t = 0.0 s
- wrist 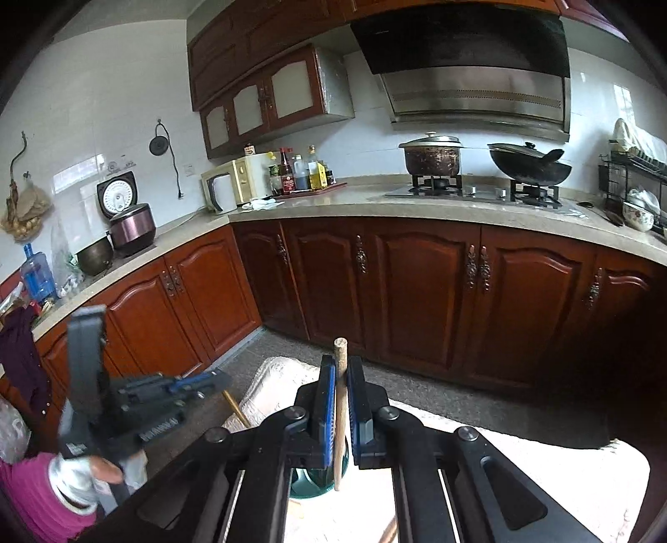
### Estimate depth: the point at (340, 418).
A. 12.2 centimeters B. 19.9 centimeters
A. 12.2 centimeters

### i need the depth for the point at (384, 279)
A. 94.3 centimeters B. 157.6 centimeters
A. 94.3 centimeters

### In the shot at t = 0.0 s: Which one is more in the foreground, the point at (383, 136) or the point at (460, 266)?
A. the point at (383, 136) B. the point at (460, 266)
B. the point at (460, 266)

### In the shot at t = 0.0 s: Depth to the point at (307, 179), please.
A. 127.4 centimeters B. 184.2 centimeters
A. 127.4 centimeters

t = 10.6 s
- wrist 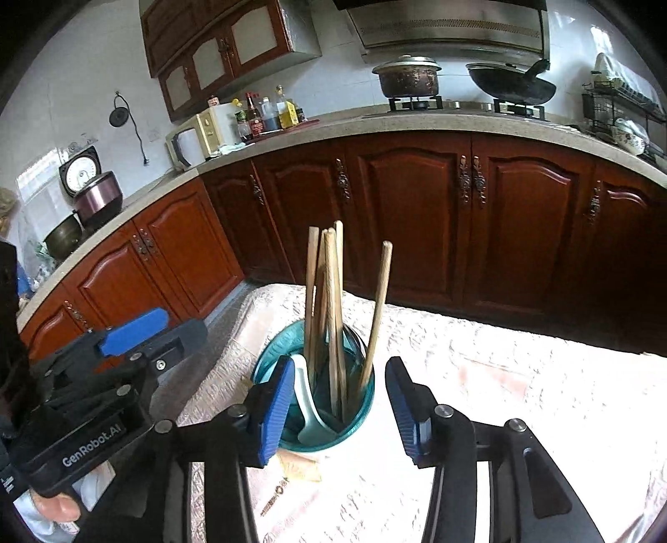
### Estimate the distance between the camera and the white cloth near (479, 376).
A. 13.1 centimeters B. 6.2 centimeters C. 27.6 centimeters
C. 27.6 centimeters

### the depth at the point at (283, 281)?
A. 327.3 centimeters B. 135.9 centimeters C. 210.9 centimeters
B. 135.9 centimeters

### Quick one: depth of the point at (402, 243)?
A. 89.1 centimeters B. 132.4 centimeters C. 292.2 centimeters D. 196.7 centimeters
A. 89.1 centimeters

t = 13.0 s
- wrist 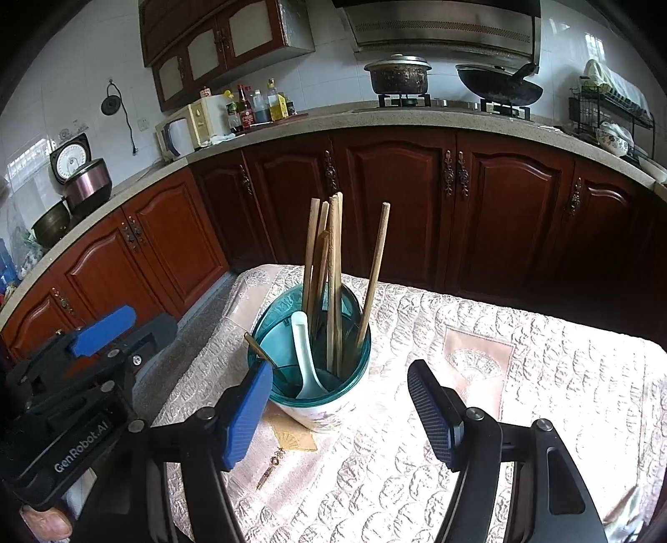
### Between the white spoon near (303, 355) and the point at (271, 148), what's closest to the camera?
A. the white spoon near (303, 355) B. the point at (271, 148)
A. the white spoon near (303, 355)

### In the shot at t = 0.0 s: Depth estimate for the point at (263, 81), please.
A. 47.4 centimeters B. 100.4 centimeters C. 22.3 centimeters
B. 100.4 centimeters

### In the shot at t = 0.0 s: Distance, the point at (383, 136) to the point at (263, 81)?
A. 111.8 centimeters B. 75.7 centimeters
B. 75.7 centimeters

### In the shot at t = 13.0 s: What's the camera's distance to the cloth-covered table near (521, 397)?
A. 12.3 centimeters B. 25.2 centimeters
B. 25.2 centimeters

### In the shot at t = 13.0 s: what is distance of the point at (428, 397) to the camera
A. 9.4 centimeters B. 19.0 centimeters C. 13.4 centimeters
A. 9.4 centimeters

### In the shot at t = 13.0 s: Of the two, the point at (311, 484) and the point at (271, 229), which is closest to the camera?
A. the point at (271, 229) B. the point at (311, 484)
B. the point at (311, 484)

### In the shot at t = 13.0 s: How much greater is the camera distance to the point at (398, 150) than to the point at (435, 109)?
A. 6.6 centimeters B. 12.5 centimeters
B. 12.5 centimeters

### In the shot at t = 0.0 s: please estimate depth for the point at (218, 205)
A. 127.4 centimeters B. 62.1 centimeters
A. 127.4 centimeters

